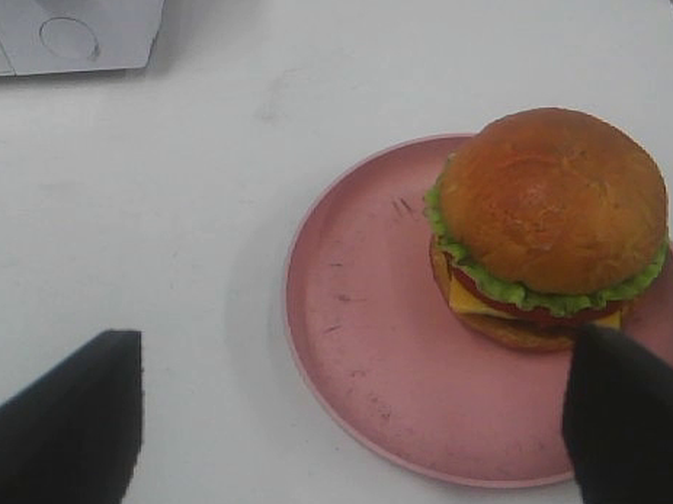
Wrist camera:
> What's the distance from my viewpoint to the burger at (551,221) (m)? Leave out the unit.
0.317
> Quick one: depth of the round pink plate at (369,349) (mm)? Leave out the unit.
382
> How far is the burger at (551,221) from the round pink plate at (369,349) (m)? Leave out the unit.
0.120
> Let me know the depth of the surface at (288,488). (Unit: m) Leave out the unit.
0.350
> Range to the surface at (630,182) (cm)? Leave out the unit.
32.0
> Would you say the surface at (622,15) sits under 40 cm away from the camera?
No
